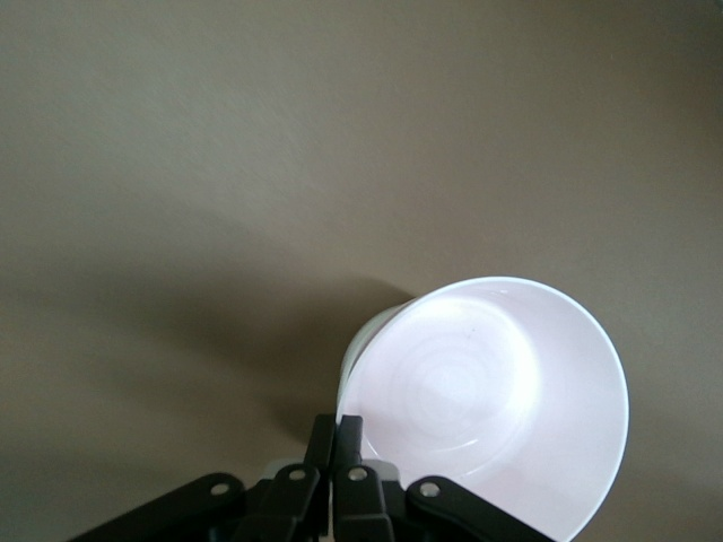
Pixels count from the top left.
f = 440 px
Find the distance between the spot at (131, 130) and the camera. Use inches.
=> 9.4 inches
I'd like the distance from the camera to the spot at (400, 504). Use inches.
=> 4.4 inches
The spot at (59, 298) — depth? Use inches.
=> 9.5 inches
Along the viewing direction, how far away is the spot at (345, 250)? Use inches.
=> 11.0 inches
Is the gap between the camera and the spot at (29, 89) smaller than 4.3 inches? Return a boolean.
=> false
Can you tell if the spot at (42, 446) is more than 4 inches away from the camera? Return a boolean.
=> true
Where along the depth axis is the spot at (234, 331), counting from the camera? Use inches.
=> 10.6 inches
